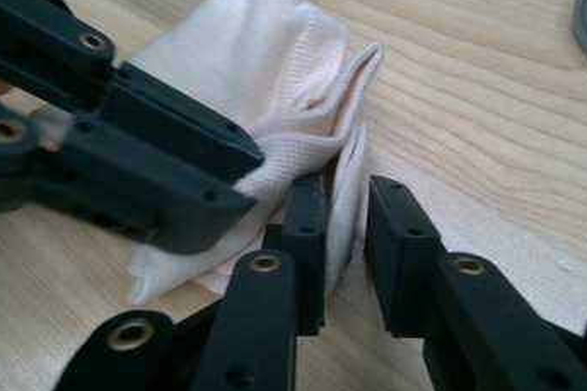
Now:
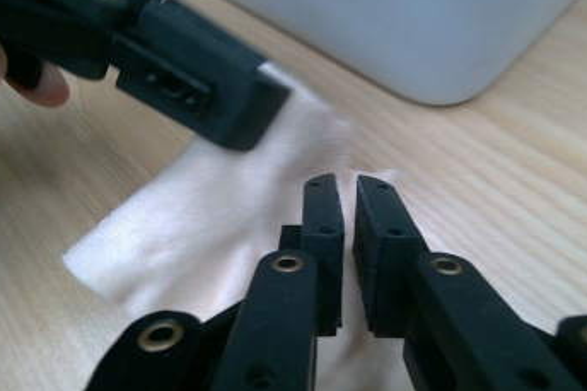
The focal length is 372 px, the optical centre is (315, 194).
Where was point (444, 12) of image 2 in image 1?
out of view
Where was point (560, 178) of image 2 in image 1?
[410, 33]
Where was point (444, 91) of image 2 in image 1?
out of view
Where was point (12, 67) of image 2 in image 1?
out of view
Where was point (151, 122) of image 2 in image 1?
hidden
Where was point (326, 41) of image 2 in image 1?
out of view
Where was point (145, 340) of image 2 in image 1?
on the gripper
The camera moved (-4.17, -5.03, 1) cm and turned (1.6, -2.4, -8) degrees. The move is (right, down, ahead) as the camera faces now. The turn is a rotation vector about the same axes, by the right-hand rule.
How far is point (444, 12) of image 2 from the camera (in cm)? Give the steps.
Same point in image 1: out of view, so can't triangulate
Depth ≈ 12.6 cm
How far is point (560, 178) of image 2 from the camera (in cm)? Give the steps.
Same point in image 1: (410, 33)
Lens distortion: small
Corrected for the turn = (410, 33) rotated by (-1.6, 2.4, 8) degrees = (447, 59)
Disparity in y = 59 − 178 = -119 px
Pixels from centre = 59 − 194 = -135 px
Depth = (focal length × move down − pixels from centre × move ahead) ÷ disparity = (372 × (-5.03) − (-135) × 1) ÷ (-119) = (-1871.16 − (-135)) ÷ (-119) = -1736.16 ÷ (-119) = 14.6 cm
